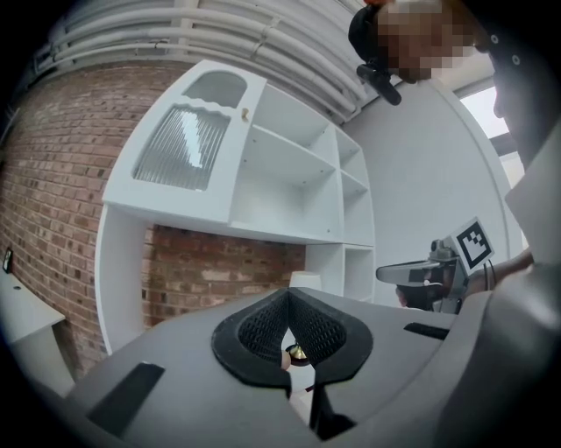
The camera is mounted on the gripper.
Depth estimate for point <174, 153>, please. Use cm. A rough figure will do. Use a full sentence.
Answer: The distance between the lens and point <174, 153> is 24 cm.
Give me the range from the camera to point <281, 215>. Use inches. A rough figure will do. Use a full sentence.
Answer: The camera sees point <281, 215> at a depth of 25 in.
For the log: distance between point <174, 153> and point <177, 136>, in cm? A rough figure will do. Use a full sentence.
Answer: Point <177, 136> lies at a distance from point <174, 153> of about 5 cm.
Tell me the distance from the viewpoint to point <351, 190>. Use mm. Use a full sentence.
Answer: From the lens, point <351, 190> is about 712 mm away.
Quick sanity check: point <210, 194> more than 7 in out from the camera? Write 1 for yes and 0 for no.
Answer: 1
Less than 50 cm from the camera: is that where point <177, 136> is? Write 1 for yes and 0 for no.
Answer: 1
